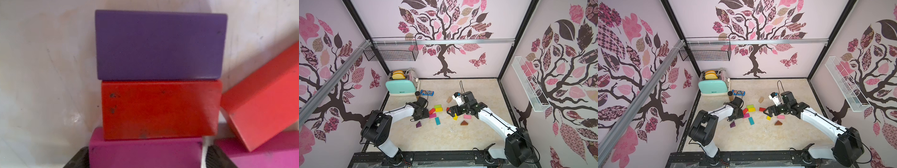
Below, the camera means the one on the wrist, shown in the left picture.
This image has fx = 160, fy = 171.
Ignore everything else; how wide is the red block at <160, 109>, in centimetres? 2.9 cm
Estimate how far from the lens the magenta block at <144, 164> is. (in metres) 0.085 m
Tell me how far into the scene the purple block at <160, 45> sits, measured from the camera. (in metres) 0.074 m
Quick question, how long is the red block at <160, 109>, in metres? 0.059 m
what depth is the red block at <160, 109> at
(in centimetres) 8.0 cm
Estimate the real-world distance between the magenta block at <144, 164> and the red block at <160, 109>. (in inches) 1.2 in
